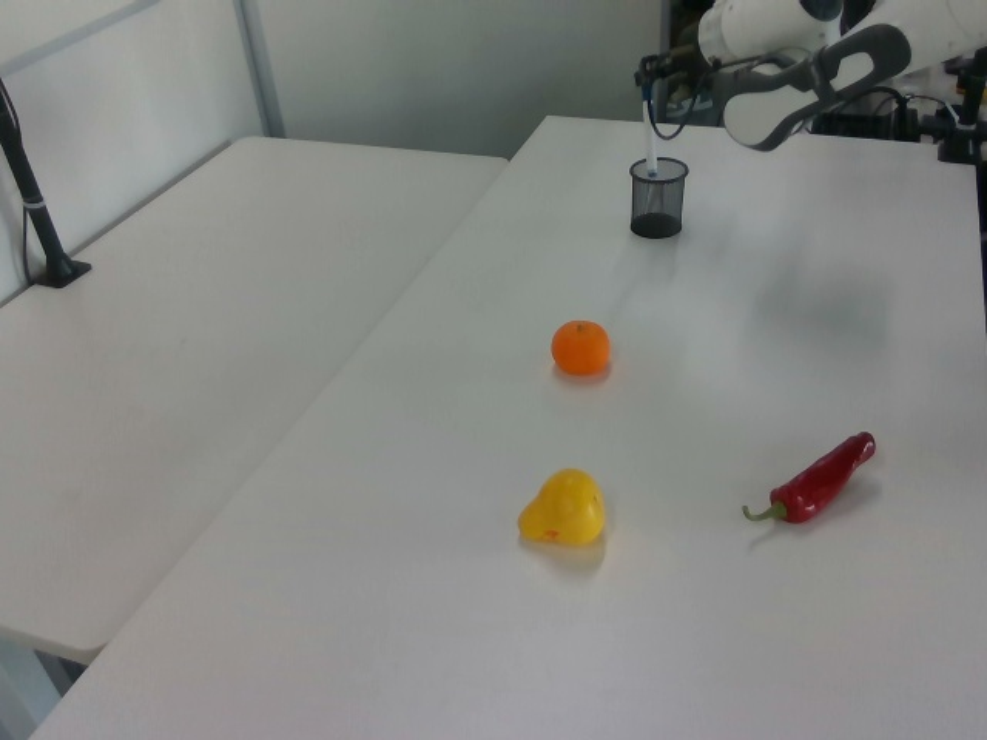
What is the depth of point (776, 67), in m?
1.149
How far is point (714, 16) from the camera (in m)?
1.227
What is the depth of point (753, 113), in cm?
113.8
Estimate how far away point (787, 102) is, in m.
1.105
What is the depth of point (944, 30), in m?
0.968
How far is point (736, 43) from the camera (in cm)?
120.5
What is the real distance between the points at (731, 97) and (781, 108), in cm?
6.9
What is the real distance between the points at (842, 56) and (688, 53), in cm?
29.3
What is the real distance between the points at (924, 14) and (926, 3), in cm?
1.0
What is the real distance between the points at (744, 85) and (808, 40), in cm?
9.7
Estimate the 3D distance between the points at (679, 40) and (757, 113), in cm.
23.0
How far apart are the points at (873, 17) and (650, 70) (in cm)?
37.3
